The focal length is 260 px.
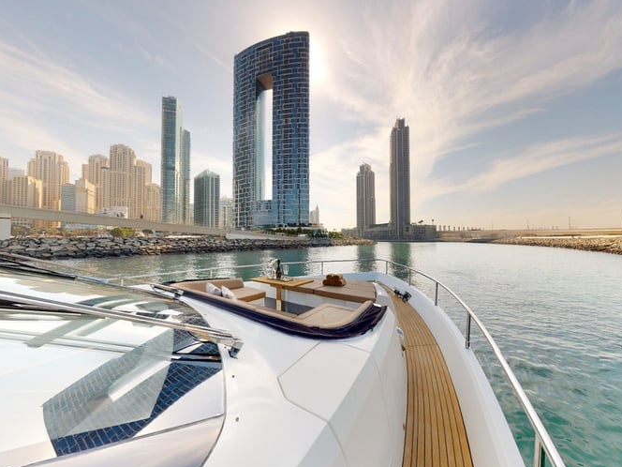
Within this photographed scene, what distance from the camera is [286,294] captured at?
15.8 feet

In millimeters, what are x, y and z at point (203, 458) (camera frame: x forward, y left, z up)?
(728, 302, -629)

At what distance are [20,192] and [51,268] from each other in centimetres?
5568

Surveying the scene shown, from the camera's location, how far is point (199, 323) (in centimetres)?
135

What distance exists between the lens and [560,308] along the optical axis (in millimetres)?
7999

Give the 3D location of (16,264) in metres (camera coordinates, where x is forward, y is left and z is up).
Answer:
(1.57, 1.81, -0.19)

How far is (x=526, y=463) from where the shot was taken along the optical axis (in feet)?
8.39

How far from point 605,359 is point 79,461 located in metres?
7.02

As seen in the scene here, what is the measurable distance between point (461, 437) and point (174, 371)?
2.21m

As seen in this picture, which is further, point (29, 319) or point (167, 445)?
point (29, 319)

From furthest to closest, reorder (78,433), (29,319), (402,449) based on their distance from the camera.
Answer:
(402,449) → (29,319) → (78,433)

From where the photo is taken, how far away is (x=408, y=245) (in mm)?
52778

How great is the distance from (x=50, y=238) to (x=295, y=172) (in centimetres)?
4731

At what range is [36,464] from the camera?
569mm

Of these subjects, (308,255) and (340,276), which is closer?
(340,276)

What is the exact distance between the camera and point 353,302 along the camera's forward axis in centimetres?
382

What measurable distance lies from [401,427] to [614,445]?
2692mm

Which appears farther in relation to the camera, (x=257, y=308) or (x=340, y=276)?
(x=340, y=276)

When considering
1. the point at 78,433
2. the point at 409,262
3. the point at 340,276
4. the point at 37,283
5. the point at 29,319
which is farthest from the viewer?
the point at 409,262

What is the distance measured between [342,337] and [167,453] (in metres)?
1.06

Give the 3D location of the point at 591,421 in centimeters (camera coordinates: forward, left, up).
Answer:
(301, -314, -210)

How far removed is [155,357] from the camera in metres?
1.07

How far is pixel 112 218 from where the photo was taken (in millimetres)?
28667
